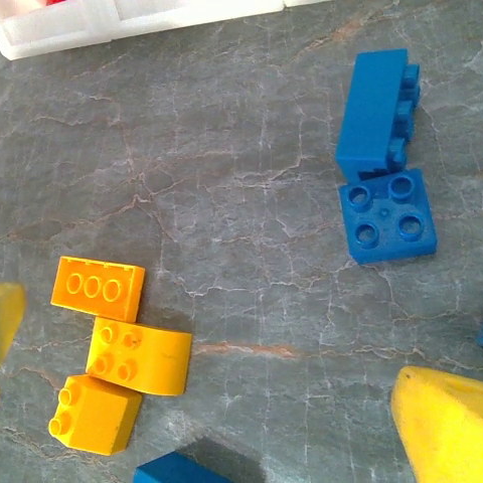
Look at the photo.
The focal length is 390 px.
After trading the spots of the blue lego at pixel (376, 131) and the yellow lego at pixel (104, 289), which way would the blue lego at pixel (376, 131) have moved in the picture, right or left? left
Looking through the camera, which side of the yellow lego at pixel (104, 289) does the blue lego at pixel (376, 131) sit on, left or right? right
